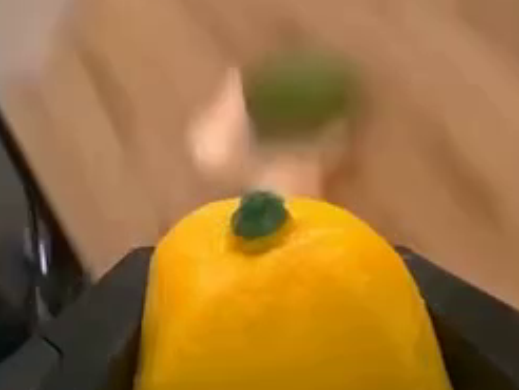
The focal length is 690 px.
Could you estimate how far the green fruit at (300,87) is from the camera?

Depth: 14 inches.

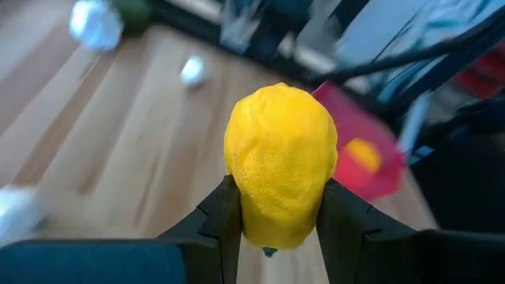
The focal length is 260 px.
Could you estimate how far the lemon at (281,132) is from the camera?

Depth: 3 inches.

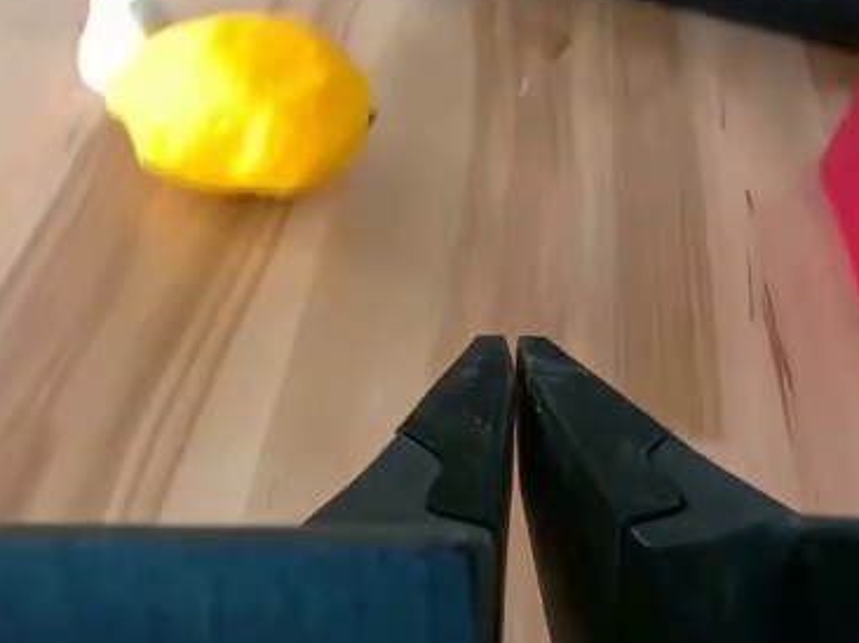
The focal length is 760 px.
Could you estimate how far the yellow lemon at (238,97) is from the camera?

Depth: 8 inches.

